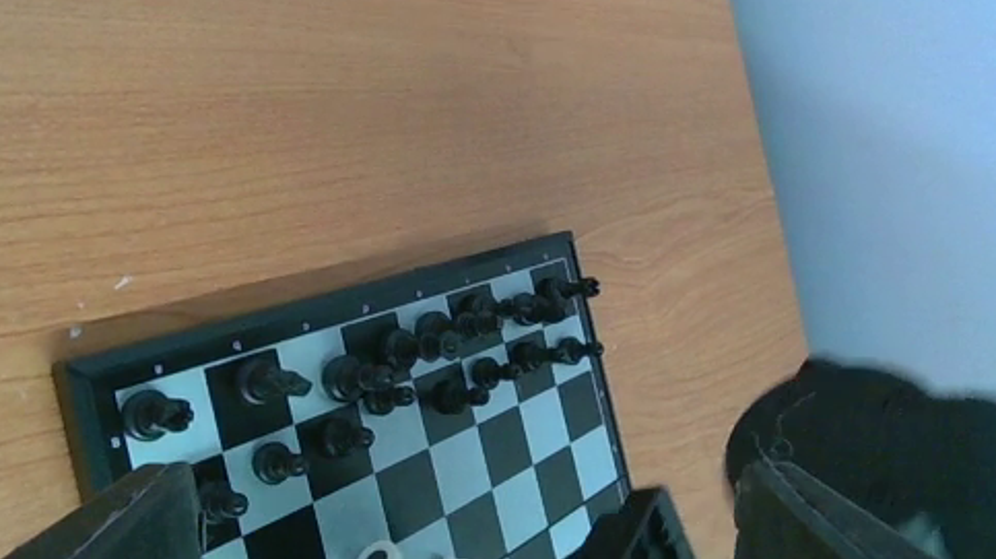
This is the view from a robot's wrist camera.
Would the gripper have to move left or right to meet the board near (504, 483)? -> Right, I think.
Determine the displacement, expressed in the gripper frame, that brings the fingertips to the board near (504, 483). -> The gripper should go 1.8 centimetres to the right, 20.8 centimetres down and 22.9 centimetres forward.
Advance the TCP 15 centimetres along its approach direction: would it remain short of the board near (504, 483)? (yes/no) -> yes
